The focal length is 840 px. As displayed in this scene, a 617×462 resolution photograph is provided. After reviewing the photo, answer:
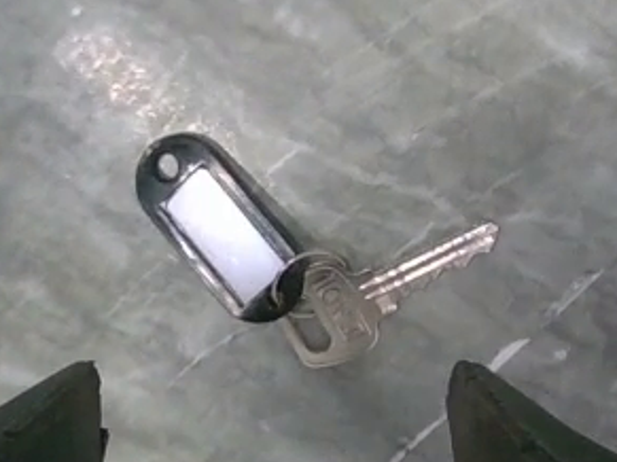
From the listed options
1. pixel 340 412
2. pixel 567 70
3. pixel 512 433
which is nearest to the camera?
pixel 512 433

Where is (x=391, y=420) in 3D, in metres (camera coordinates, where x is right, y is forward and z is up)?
(0.020, 0.196, -0.045)

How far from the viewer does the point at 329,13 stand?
0.179 metres

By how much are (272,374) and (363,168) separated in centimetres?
5.4

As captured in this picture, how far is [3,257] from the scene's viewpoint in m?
0.206

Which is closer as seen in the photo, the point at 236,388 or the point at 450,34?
the point at 450,34

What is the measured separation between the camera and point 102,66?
19.1 centimetres

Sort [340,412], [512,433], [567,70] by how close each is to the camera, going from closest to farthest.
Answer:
[512,433], [567,70], [340,412]

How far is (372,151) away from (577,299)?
5.5 cm

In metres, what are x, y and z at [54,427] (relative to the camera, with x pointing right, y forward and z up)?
(-0.037, 0.119, -0.029)

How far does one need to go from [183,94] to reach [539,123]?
78 mm

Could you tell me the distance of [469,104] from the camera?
178mm

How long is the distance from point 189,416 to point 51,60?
0.091 m

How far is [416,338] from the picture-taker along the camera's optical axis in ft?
0.624

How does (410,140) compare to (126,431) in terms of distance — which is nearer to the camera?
(410,140)

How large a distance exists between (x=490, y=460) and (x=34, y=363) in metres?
0.134

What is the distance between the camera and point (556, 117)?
0.175m

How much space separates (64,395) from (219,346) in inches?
3.01

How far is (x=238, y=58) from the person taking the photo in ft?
0.605

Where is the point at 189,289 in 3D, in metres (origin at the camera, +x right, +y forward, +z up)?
(-0.028, 0.198, -0.014)

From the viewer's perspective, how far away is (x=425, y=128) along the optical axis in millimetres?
180

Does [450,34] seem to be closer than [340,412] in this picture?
Yes

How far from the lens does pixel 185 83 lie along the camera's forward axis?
18.8 cm
